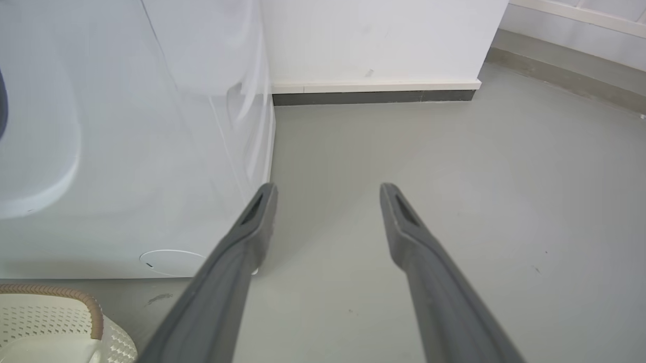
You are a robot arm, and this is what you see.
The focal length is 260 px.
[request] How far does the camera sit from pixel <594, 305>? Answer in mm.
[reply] Maybe 440 mm.
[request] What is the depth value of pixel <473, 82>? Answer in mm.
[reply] 820 mm, roughly.
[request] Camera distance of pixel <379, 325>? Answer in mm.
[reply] 437 mm or so.
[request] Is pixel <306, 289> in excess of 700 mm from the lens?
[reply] no
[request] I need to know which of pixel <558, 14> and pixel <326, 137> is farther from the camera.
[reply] My answer is pixel <558, 14>.
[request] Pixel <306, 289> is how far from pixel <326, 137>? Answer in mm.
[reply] Straight line: 441 mm.
